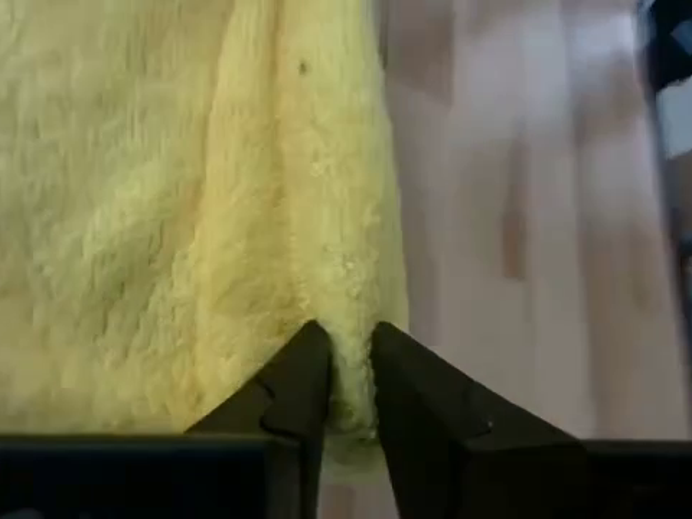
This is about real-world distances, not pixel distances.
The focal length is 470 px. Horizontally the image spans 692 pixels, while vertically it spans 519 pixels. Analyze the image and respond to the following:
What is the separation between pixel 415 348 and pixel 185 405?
0.174 feet

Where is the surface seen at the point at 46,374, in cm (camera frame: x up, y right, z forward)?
(-2.3, -6.1, 9.0)

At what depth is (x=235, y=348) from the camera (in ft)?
0.331

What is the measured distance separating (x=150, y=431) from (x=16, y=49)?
0.293ft

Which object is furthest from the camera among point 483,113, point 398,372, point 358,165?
point 483,113

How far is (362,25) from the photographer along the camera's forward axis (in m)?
0.116

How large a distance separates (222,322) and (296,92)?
5.7 centimetres

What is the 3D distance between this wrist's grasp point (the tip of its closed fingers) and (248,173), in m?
0.049

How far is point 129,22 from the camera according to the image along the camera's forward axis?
0.113 m

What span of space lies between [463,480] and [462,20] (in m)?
0.212

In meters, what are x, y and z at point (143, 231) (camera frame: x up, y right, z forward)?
(0.006, -0.047, 0.105)

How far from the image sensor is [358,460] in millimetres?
96

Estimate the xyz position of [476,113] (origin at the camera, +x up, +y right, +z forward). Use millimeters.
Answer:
(64, 57, 210)

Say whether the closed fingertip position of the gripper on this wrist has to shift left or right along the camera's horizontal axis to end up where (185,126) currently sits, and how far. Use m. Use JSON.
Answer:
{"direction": "left", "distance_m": 0.043}

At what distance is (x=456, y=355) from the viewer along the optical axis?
17.7cm

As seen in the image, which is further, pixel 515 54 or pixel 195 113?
pixel 515 54

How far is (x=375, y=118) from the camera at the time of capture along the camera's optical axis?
112 mm

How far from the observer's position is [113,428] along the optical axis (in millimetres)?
95

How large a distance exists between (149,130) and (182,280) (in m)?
0.038

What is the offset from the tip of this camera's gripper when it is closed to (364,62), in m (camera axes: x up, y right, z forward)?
(0.068, 0.002, 0.003)

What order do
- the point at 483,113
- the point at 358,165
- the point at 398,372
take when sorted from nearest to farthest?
1. the point at 398,372
2. the point at 358,165
3. the point at 483,113

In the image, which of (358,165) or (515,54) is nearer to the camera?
(358,165)

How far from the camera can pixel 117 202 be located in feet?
0.338

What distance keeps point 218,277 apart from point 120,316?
23mm

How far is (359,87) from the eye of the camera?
0.364 ft

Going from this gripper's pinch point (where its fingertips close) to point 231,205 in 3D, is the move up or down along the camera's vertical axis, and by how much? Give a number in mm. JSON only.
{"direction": "up", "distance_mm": 33}

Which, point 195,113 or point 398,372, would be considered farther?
point 195,113
